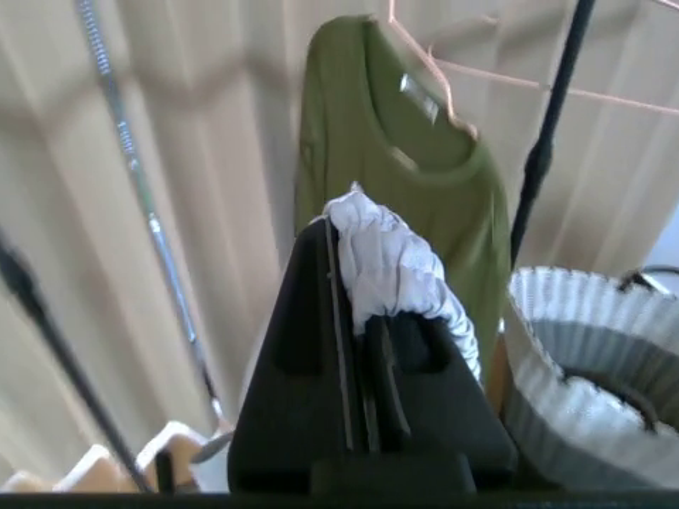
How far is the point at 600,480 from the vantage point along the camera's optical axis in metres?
0.897

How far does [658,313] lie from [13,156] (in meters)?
1.213

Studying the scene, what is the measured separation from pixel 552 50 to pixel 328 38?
500 mm

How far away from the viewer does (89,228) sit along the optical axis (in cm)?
77.6

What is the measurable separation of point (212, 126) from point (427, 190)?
399 mm

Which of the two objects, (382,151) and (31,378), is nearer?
(382,151)

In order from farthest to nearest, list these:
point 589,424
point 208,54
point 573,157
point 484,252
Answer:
point 573,157 > point 589,424 > point 208,54 > point 484,252

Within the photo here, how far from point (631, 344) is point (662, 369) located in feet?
0.244

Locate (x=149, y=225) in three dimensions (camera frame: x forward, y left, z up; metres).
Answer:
(0.742, 0.315, 0.048)

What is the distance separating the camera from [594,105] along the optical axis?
99.8 centimetres

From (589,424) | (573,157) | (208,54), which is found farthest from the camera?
(573,157)

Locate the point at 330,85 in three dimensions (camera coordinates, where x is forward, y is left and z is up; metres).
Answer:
(0.630, 0.014, 0.231)

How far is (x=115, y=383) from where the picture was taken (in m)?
0.995

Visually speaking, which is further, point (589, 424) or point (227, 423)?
point (227, 423)

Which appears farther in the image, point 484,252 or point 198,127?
point 198,127

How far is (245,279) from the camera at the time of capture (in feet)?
3.180

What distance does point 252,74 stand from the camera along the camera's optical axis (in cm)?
67.1

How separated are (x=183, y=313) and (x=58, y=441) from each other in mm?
524

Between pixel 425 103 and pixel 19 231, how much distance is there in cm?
63.2

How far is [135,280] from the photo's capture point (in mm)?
841

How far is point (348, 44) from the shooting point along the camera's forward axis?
1.827 feet

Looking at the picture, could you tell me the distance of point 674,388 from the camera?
1027 mm

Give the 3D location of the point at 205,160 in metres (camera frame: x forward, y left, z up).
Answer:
(0.777, 0.231, 0.162)
